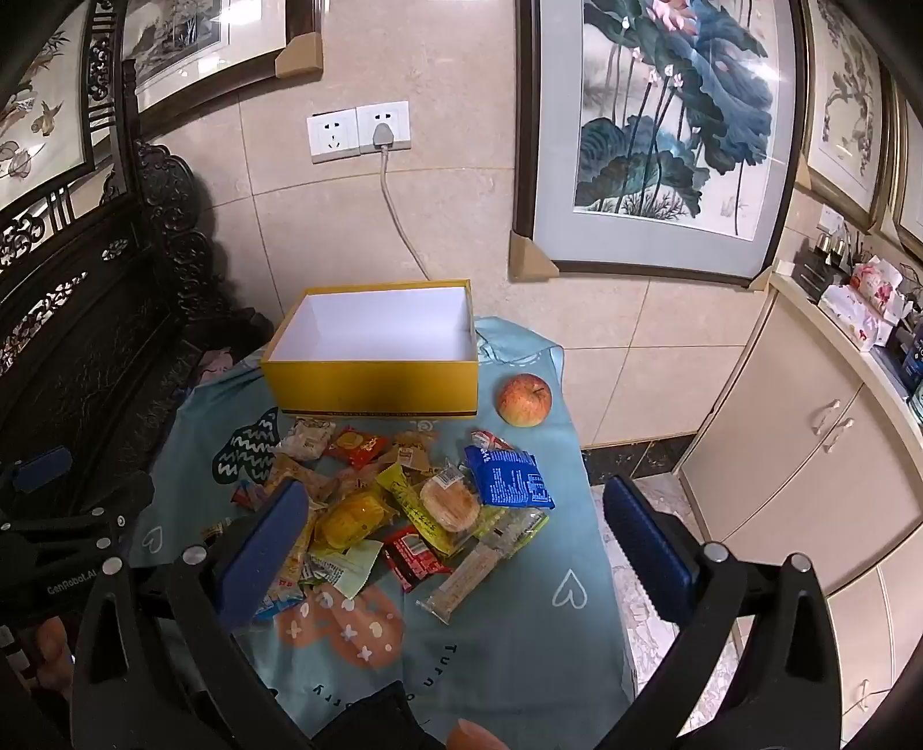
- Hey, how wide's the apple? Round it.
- around 8 centimetres
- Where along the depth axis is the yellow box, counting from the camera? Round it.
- around 67 centimetres
